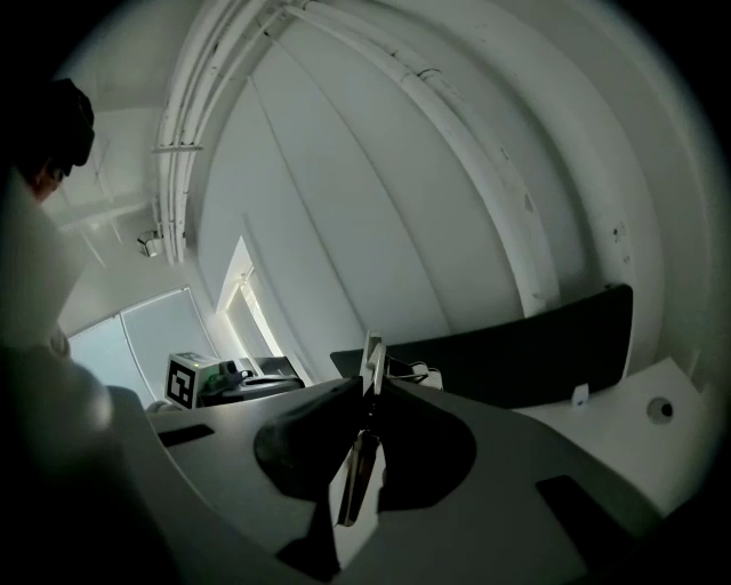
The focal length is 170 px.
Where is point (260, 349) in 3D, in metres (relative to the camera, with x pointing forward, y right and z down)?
(1.875, -1.307, 0.679)

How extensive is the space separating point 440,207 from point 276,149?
737 millimetres

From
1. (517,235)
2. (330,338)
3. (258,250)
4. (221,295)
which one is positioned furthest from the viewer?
(221,295)

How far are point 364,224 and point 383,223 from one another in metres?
0.061

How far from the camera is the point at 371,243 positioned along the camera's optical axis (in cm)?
50.8

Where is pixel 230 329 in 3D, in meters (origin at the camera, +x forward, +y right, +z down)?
(2.503, -2.379, 0.620)

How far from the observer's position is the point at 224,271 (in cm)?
134.9

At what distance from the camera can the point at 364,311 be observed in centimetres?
60.8

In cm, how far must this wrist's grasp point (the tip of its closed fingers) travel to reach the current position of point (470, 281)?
40.5

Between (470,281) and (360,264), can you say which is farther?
(360,264)

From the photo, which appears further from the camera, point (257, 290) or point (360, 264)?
point (257, 290)

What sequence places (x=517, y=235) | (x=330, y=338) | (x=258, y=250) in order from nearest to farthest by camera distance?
(x=517, y=235) < (x=330, y=338) < (x=258, y=250)

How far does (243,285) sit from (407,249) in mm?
1761

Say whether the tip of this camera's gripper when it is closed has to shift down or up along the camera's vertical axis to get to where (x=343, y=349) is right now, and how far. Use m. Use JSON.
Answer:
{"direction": "down", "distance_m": 0.193}

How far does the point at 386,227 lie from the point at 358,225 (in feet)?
0.315

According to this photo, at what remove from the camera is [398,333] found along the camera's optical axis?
563 millimetres

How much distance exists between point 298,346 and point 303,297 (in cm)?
32.8

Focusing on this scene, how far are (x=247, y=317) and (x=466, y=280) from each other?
85.09 inches

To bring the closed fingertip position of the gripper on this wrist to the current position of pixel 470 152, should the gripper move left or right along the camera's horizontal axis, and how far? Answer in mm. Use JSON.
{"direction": "right", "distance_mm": 193}

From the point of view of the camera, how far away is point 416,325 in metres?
0.518

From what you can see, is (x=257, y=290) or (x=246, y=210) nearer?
(x=246, y=210)

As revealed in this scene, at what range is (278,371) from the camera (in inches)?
35.19

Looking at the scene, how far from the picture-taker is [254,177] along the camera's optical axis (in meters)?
0.710

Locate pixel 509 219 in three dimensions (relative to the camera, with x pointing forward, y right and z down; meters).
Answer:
(0.238, 0.251, -0.130)

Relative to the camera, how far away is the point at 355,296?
23.89 inches

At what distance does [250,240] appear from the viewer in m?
0.870

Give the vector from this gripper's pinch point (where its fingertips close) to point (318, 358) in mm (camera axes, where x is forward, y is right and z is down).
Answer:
(782, -260, 298)
